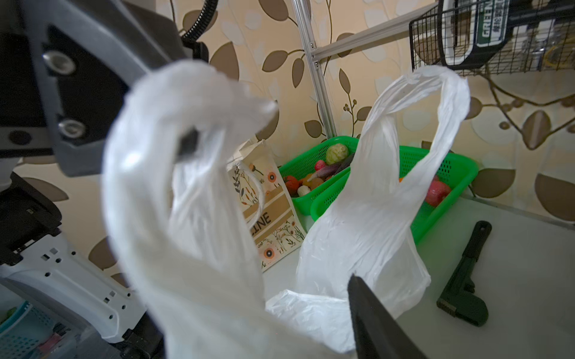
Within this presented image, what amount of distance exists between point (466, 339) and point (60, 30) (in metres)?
0.51

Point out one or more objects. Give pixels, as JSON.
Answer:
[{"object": "green baskets", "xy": [442, 174]}, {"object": "white plastic bag", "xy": [186, 192]}]

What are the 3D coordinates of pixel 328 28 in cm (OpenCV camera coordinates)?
(10.9, -45.2, 66.7)

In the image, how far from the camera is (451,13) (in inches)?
11.26

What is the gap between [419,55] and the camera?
344 mm

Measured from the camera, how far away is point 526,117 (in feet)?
1.27

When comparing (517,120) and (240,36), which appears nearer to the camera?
(517,120)

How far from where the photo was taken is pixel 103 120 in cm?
8.0

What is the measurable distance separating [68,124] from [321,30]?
786 mm

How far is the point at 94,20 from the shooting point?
0.06m

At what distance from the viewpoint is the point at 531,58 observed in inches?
9.65

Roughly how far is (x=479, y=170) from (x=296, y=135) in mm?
576

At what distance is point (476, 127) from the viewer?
46.1 centimetres

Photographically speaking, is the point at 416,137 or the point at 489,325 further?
the point at 416,137

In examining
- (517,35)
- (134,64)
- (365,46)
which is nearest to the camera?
(134,64)

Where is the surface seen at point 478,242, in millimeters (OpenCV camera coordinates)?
(371, 130, 408)

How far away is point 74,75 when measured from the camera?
7.2cm

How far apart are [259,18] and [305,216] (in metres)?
0.63
